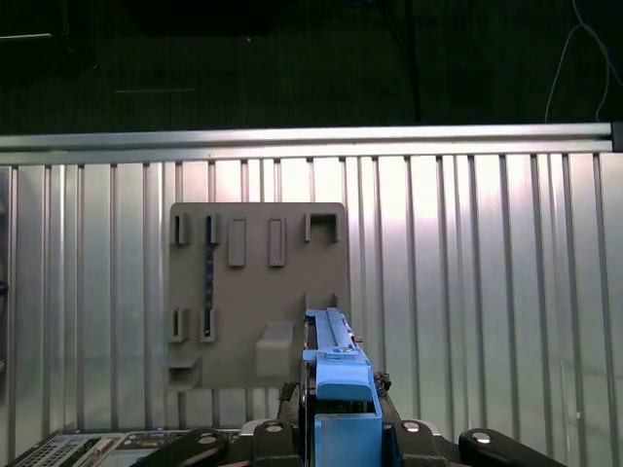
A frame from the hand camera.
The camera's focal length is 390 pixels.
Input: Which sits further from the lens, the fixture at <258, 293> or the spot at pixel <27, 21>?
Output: The spot at pixel <27, 21>
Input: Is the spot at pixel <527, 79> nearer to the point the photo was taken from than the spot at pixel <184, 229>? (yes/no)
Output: No
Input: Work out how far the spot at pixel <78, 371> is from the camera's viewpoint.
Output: 44.8 cm
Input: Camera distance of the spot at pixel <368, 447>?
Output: 12.0 cm
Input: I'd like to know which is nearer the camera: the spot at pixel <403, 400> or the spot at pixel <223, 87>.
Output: The spot at pixel <403, 400>
